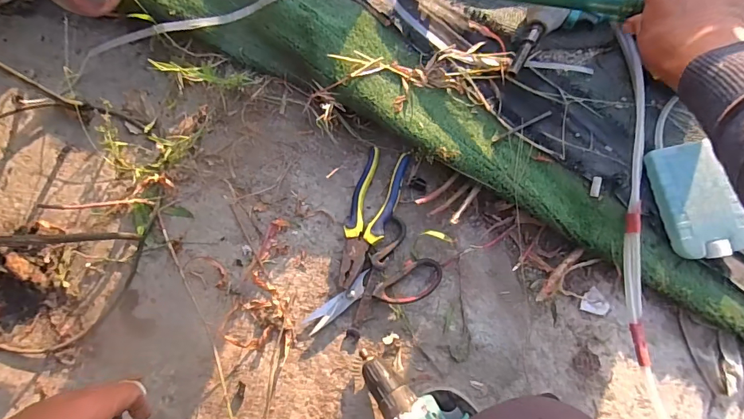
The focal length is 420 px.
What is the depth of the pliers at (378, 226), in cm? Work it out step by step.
Opposite edges: (398, 156), (350, 285)
Real size parallel to the image plane ≈ 18.2 cm
Size in pixels = √((398 − 350)² + (285 − 156)²) = 138 px
Depth = focal length × real size ÷ size in pixels = 420 × 18.2 ÷ 138 = 55.4 cm
